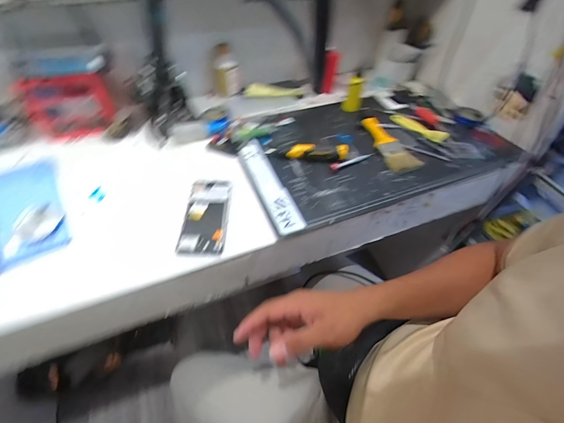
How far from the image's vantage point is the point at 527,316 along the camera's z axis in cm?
22.4

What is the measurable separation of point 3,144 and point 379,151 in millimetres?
721

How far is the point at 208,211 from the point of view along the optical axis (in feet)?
1.62

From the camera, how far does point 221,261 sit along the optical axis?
1.418 ft

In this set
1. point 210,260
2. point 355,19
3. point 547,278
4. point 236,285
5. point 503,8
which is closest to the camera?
point 547,278

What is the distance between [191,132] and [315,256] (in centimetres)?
36.0

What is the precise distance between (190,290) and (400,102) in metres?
0.66

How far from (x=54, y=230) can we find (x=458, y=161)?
743 mm

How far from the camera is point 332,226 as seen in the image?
48.8cm

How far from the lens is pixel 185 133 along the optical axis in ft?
1.94

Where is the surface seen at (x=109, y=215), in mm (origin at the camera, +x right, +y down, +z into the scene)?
(-290, 6, 480)

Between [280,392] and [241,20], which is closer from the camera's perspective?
[280,392]

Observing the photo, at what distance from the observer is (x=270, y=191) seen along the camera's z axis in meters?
0.52

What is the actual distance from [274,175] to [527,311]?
0.41 metres

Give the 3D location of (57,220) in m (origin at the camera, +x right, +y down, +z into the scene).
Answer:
(-0.357, 0.014, 0.453)

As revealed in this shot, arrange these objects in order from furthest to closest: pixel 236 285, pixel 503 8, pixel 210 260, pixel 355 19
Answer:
1. pixel 355 19
2. pixel 503 8
3. pixel 236 285
4. pixel 210 260

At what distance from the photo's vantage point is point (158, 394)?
3.178 ft

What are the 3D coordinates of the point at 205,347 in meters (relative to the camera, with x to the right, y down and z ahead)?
(-0.277, 0.496, 1.039)

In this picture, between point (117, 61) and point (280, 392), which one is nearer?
point (280, 392)

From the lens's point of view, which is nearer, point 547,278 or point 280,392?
point 547,278

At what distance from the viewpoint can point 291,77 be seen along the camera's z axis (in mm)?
756

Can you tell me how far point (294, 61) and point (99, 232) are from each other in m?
0.57

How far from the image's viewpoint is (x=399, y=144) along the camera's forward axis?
0.59 m
